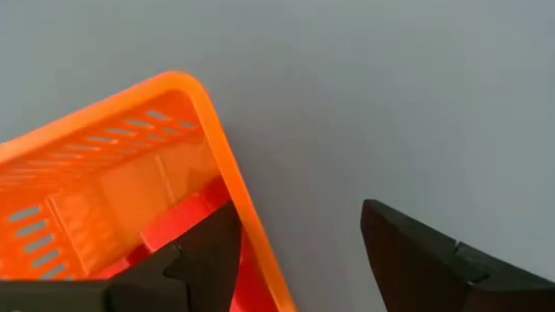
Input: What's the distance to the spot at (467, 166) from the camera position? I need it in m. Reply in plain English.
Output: Maybe 0.138 m.
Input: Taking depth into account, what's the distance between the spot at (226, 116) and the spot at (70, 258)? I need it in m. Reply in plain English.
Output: Somewhere around 0.094 m.
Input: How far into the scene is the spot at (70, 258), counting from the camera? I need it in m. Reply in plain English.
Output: I'd say 0.143 m.
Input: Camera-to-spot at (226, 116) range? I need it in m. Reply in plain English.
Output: It's roughly 0.140 m from the lens.
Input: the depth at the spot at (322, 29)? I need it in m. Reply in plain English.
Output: It's roughly 0.134 m from the lens.
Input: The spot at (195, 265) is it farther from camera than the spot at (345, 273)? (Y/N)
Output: N.
